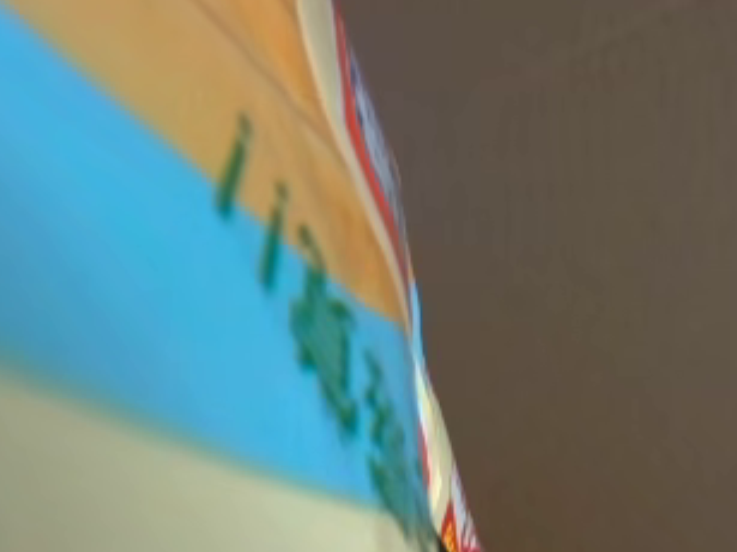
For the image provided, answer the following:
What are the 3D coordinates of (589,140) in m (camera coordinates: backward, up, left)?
(-0.268, 0.047, -0.075)

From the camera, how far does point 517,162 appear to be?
0.886 feet

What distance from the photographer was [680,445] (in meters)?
0.33

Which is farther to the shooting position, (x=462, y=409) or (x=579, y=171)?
(x=462, y=409)

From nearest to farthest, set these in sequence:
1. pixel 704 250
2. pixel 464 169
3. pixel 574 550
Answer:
pixel 464 169 < pixel 704 250 < pixel 574 550

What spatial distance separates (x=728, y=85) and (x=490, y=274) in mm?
102

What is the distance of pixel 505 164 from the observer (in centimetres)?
27.0

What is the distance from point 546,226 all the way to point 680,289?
0.195 ft

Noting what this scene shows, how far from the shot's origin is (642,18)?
248 millimetres

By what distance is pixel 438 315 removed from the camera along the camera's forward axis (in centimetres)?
29.8

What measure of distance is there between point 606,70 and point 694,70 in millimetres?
29

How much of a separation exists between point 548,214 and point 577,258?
0.02 m

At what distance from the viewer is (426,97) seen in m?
0.26

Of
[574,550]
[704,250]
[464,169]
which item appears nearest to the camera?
[464,169]

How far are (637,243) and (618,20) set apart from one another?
0.08 m

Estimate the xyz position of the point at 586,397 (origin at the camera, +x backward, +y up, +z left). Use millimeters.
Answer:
(-320, -47, -86)

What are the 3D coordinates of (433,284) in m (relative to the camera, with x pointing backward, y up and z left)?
(-0.291, -0.003, -0.024)

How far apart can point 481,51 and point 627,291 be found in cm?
10.9

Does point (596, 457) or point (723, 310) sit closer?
point (723, 310)

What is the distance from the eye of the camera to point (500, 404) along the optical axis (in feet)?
1.05

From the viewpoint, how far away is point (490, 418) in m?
0.32

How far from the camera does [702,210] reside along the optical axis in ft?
0.93

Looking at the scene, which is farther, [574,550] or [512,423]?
[574,550]
